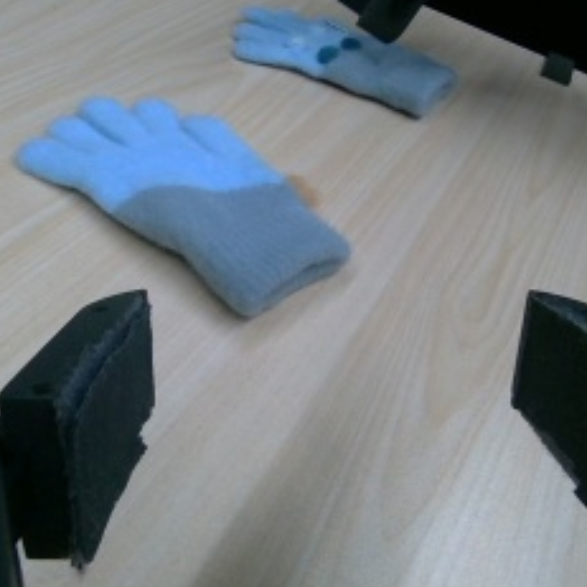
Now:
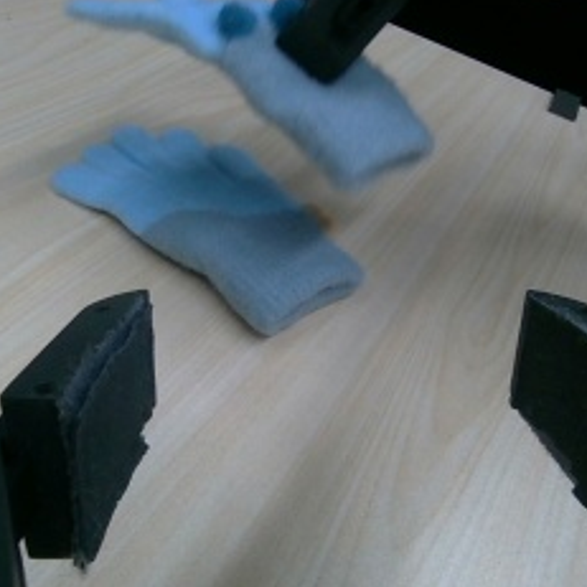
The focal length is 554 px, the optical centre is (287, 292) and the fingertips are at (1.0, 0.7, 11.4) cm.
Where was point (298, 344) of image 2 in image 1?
[282, 325]
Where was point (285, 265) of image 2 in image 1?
[267, 242]
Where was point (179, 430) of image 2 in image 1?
[156, 420]
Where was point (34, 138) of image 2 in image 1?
out of view
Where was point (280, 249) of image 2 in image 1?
[262, 225]
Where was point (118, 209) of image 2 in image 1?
[88, 186]
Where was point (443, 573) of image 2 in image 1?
[437, 562]
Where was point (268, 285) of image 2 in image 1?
[249, 264]
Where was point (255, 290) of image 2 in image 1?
[235, 270]
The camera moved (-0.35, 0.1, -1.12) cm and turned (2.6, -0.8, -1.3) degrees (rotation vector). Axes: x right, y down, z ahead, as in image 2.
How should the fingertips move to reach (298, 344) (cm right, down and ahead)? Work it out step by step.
Match in image 1: (282, 325)
Lens distortion: small
Without the rotation = (282, 325) rotated by (-2.6, 0.8, 1.3) degrees = (289, 350)
Shift in x = 289 - 298 = -9 px, too small to triangulate
Estimated depth ≈ 20.3 cm
Right of the camera = (x - centre x) · depth / focal length = (298 - 287) · 20.3 / 554 = 0.4 cm
Down from the camera = (y - centre y) · depth / focal length = (344 - 292) · 20.3 / 554 = 1.9 cm
From the fingertips = (right, down, depth) - fingertips = (0.4, 1.9, 20.3) - (1.0, 0.7, 11.4) = (-0.6, 1.2, 8.9) cm
Is that point where the fingertips would close? no
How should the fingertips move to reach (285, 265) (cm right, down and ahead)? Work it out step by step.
Match in image 1: (267, 242)
Lens distortion: small
Without the rotation = (267, 242) rotated by (-2.6, 0.8, 1.3) degrees = (276, 267)
Shift in x = 276 - 285 = -9 px, too small to triangulate
Estimated depth ≈ 20.6 cm
Right of the camera = (x - centre x) · depth / focal length = (285 - 287) · 20.6 / 554 = -0.1 cm
Down from the camera = (y - centre y) · depth / focal length = (265 - 292) · 20.6 / 554 = -1.0 cm
From the fingertips = (right, down, depth) - fingertips = (-0.1, -1.0, 20.6) - (1.0, 0.7, 11.4) = (-1.1, -1.7, 9.2) cm
Is that point where the fingertips would close? no
